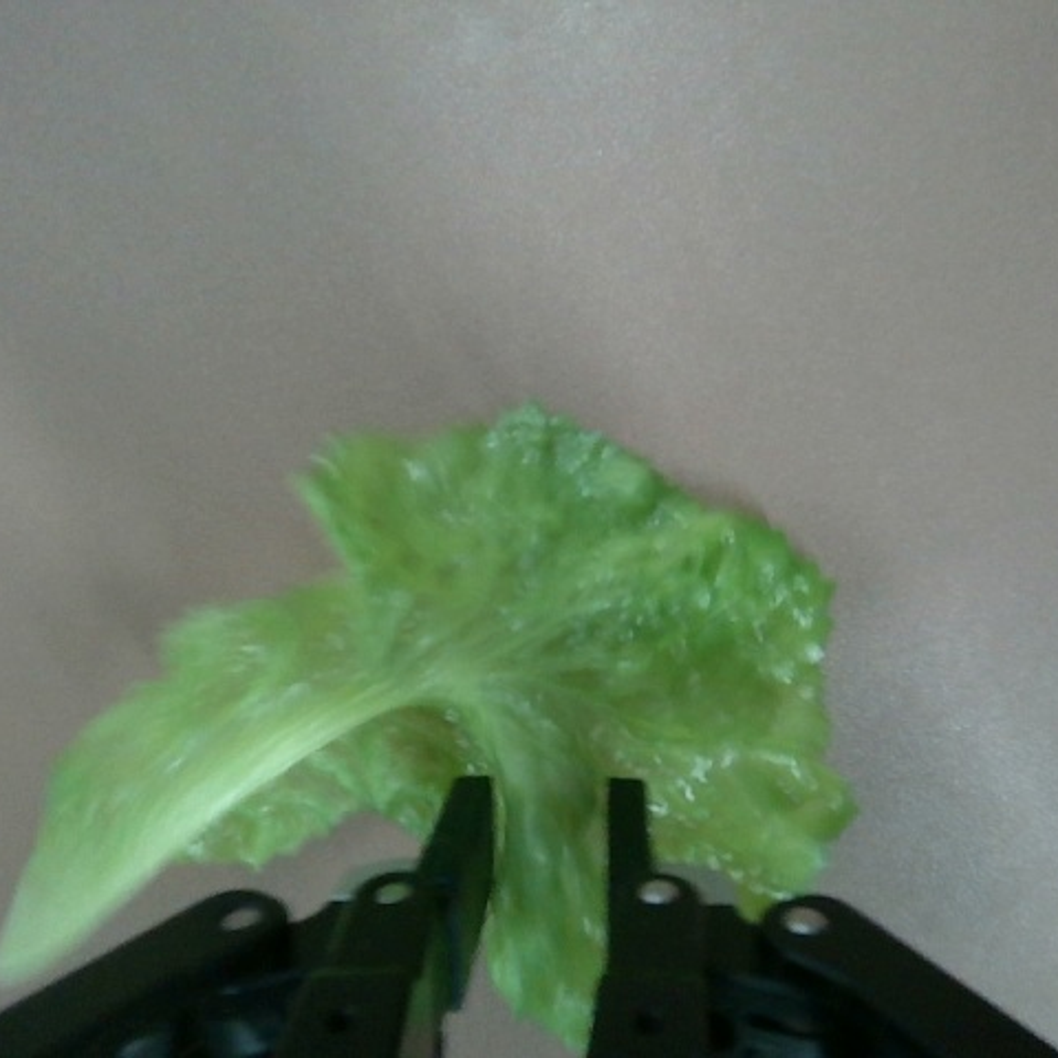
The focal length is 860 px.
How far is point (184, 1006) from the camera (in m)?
0.099
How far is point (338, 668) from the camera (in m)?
0.163
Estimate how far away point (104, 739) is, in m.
0.163
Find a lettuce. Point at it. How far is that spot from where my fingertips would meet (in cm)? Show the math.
Where the fingertips would meet: at (546, 861), depth ≈ 16.4 cm
Lettuce: at (541, 622), depth ≈ 16.9 cm
Forward = object depth - fingertip depth = 16.9 - 16.4 = 0.5 cm
Right of the fingertips ≈ -0.1 cm
Down from the fingertips ≈ -4.6 cm
Straight-line distance = sqrt(forward^2 + right^2 + down^2) = sqrt(0.5^2 + (-0.1)^2 + (-4.6)^2) = 4.6 cm
